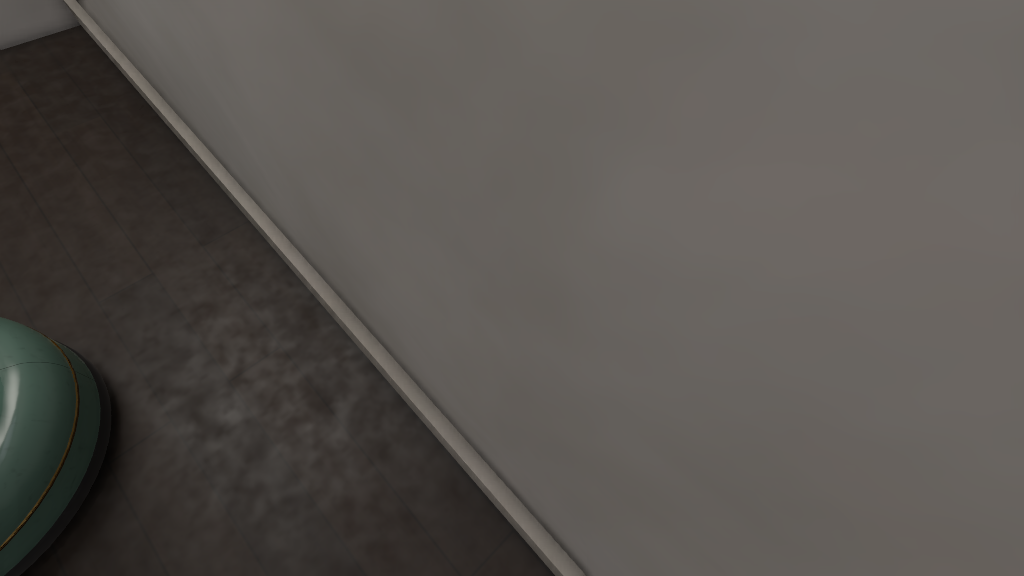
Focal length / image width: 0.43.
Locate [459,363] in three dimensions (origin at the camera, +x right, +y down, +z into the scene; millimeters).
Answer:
(-57, 82, 500)

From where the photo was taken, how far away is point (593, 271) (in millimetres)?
207

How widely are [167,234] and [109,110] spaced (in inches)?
19.70

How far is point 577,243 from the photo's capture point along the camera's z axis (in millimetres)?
203

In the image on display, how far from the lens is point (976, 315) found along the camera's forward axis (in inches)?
4.11

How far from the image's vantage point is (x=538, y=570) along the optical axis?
0.768m

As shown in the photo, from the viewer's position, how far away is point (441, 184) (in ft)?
0.884

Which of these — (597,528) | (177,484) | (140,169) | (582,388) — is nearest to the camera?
(582,388)

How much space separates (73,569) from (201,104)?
2.520 feet

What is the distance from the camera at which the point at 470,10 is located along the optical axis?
0.546 feet

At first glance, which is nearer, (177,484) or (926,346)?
(926,346)

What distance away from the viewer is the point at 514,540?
0.788 meters

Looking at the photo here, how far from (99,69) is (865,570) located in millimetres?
1898

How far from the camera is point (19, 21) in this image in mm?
1323

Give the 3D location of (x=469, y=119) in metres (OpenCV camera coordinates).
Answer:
(-0.019, -0.076, 0.208)

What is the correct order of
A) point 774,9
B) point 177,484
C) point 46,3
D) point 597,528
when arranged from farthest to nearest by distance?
point 46,3 > point 177,484 > point 597,528 > point 774,9

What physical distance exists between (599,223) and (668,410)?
0.354 feet

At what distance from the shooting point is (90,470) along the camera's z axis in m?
0.758

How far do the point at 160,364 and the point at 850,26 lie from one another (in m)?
1.123

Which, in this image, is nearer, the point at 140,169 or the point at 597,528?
the point at 597,528

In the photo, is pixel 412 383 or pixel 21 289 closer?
pixel 412 383

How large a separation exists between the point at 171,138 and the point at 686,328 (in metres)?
1.461

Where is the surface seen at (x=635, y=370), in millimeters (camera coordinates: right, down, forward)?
(62, 41, 231)
